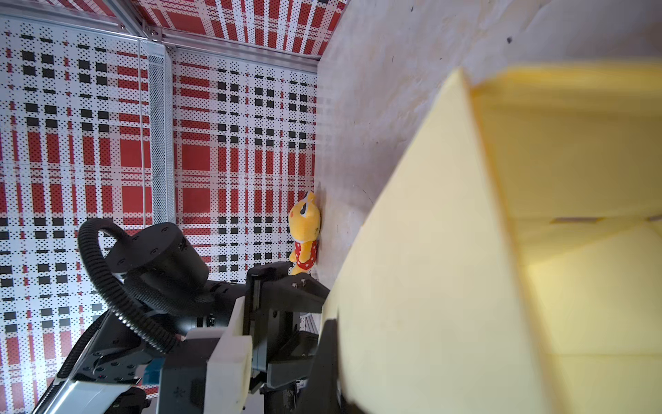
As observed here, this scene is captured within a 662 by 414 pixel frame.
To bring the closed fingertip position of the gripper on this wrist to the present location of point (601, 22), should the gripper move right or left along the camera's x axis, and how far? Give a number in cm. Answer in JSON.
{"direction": "right", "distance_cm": 12.8}

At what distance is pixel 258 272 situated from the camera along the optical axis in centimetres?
22.1

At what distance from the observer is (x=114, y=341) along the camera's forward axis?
0.22m

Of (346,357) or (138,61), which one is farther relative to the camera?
(138,61)

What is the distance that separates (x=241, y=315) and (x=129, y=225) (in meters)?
0.69

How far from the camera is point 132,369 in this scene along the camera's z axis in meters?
0.23

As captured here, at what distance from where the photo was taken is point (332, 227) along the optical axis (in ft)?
1.66

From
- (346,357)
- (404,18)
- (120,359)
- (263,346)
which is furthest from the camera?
(404,18)

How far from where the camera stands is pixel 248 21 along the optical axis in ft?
1.90

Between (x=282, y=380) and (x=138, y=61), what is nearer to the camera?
(x=282, y=380)

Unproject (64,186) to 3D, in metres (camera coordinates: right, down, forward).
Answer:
(-0.702, -0.041, 0.604)

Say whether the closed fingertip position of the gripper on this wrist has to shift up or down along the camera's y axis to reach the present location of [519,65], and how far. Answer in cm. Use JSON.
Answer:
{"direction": "up", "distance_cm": 13.1}

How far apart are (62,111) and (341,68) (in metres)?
0.72

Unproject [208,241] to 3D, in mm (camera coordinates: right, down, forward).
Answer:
(-389, 109, 721)

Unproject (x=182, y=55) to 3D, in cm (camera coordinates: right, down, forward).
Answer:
(-42.4, -38.6, 64.7)

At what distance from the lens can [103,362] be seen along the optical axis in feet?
0.72

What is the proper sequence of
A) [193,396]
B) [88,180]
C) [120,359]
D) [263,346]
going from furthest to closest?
[88,180] > [120,359] > [263,346] > [193,396]

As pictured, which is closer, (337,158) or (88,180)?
(337,158)

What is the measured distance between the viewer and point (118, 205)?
640 millimetres

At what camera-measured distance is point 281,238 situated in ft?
2.56

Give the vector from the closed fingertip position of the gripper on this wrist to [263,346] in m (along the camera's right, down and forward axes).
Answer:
(-0.060, 0.063, 0.103)

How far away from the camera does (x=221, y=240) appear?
73.0cm

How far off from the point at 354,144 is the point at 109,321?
36.9 cm

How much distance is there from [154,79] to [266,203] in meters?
0.43

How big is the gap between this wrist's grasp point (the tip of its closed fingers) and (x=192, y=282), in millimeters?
186

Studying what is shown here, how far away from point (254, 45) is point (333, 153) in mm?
433

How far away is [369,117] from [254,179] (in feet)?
1.64
